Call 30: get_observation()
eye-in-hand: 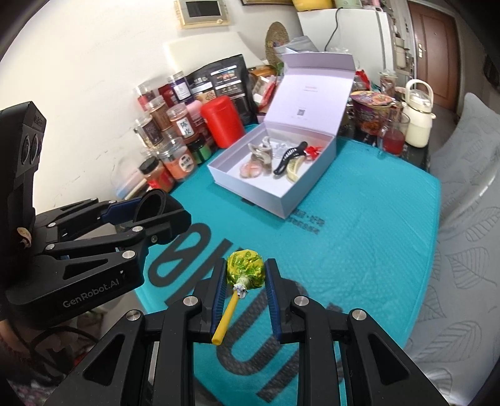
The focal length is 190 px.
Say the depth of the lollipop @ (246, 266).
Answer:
Around 105 millimeters.
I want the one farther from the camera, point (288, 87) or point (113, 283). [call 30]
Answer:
Point (288, 87) is farther.
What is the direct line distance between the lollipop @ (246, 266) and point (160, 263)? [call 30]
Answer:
Best guess: 337 millimeters.
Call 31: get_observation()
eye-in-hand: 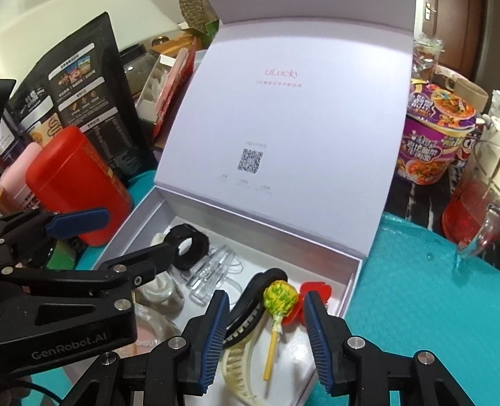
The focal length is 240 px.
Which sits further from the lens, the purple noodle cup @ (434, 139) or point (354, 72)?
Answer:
That would be the purple noodle cup @ (434, 139).
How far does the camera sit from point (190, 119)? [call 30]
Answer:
It's 495 millimeters away.
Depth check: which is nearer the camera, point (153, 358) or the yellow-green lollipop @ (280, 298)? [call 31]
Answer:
Going with point (153, 358).
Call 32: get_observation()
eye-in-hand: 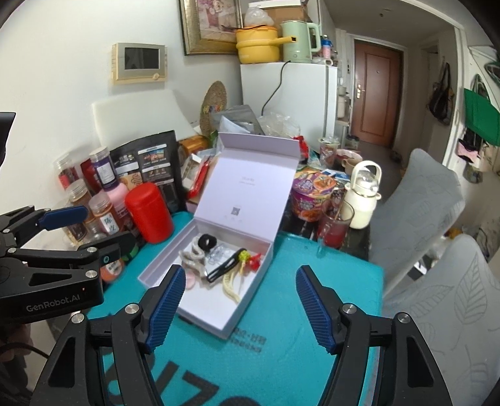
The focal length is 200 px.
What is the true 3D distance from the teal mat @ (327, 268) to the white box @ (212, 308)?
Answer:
272 millimeters
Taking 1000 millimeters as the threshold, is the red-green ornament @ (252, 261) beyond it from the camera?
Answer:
Nope.
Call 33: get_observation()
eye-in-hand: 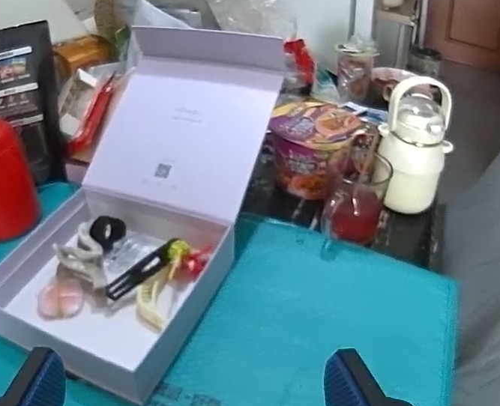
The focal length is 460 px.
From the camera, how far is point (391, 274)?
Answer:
Roughly 540 millimeters from the viewpoint.
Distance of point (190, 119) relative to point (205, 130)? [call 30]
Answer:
Somewhere around 90 millimeters.
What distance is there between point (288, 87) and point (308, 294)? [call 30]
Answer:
Straight line: 536 millimeters.
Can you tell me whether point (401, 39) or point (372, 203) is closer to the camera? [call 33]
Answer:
Point (372, 203) is nearer the lens.
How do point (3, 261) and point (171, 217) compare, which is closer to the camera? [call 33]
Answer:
Point (3, 261), I think.
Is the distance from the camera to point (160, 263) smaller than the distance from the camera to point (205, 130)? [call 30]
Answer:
Yep.
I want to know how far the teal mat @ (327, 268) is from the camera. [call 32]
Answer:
427 millimeters.
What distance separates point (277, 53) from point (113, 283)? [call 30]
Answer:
The distance is about 890 millimeters.
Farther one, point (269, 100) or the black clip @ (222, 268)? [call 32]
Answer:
The more distant is point (269, 100).
